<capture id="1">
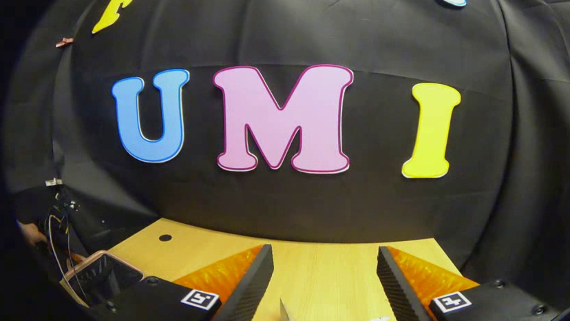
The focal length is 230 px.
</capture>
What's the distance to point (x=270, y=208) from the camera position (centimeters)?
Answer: 64.4
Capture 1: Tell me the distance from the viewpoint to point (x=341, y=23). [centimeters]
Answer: 44.8
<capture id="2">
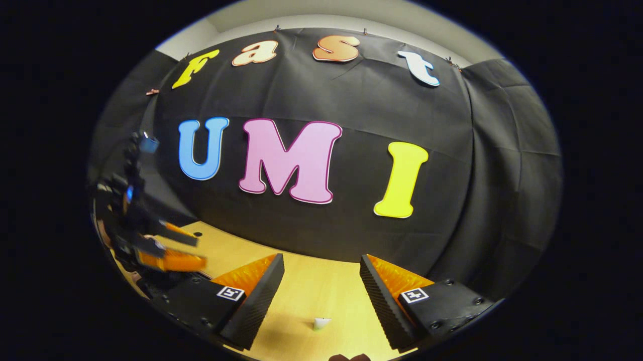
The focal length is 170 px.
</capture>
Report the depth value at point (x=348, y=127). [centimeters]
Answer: 49.6
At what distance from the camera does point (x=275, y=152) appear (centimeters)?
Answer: 52.9
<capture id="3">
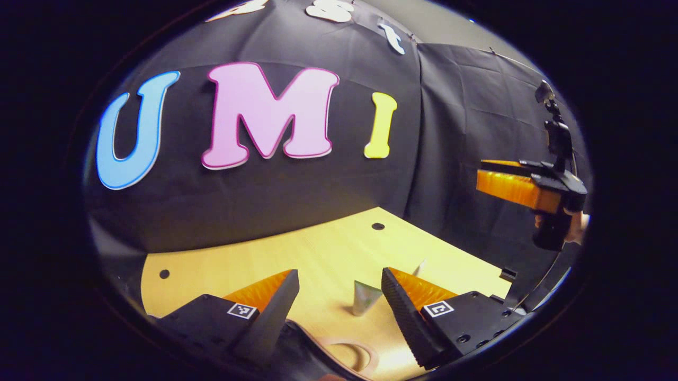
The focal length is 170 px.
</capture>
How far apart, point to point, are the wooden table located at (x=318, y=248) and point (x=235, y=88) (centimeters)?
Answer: 56.5
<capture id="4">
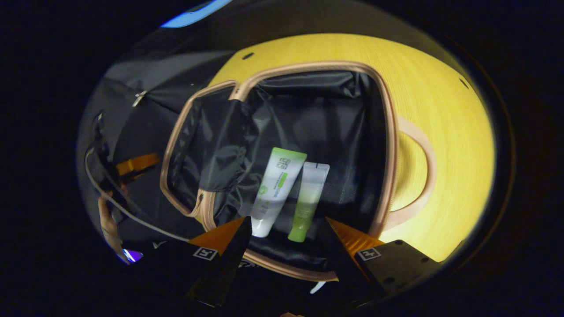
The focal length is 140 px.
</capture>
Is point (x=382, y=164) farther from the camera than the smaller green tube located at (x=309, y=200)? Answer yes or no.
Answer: no
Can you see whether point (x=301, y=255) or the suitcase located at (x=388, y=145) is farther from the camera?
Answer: point (x=301, y=255)
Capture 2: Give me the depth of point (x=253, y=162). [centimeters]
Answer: 54.3
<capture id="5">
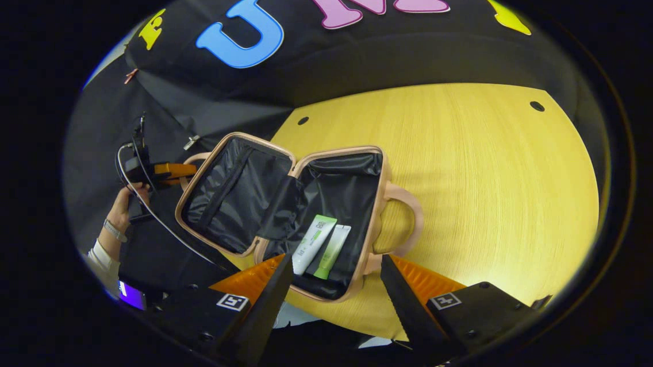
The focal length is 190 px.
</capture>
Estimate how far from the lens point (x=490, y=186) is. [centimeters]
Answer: 23.6
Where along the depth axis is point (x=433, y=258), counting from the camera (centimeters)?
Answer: 23.6
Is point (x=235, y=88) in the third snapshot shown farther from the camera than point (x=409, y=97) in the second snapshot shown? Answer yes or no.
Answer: no
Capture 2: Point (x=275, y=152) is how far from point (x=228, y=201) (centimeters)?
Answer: 32.5
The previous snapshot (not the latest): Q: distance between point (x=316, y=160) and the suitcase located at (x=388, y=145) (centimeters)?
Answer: 10.3
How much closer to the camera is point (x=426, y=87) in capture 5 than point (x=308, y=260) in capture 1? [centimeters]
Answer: 13.6
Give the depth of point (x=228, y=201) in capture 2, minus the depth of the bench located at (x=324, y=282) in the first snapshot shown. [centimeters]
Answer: 8.9
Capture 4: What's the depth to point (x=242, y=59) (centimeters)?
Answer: 41.6
